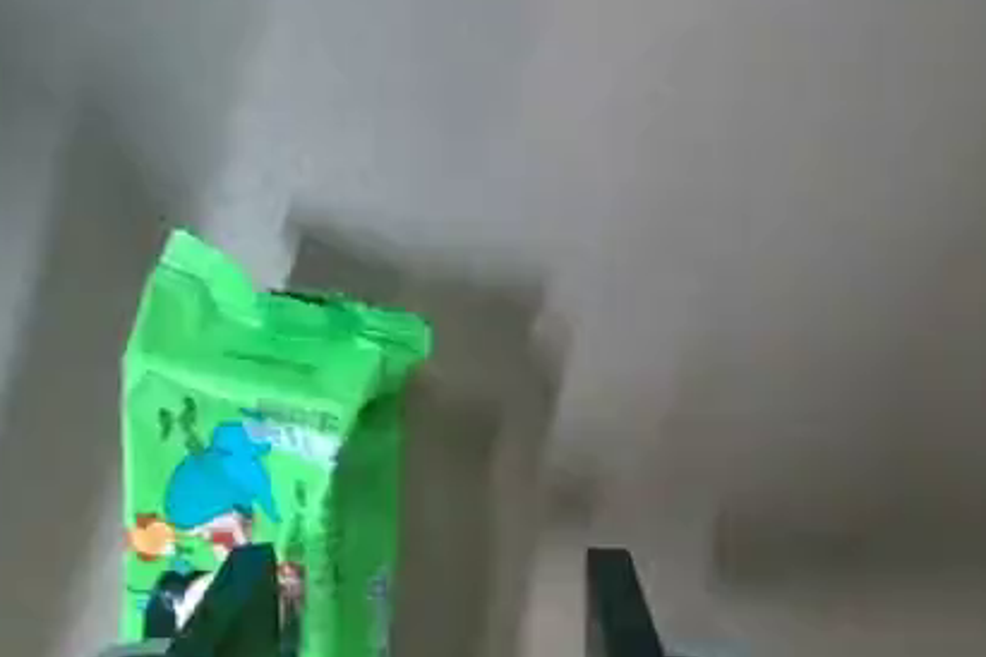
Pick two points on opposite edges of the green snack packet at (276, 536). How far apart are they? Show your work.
Real span ~ 5.0 cm
Edge pixels: (125, 524), (395, 546)
Apparent span = sqrt((395 - 125)**2 + (546 - 524)**2) = 271 px
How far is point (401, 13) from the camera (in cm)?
18.1
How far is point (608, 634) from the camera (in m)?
0.118
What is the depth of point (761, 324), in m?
0.163
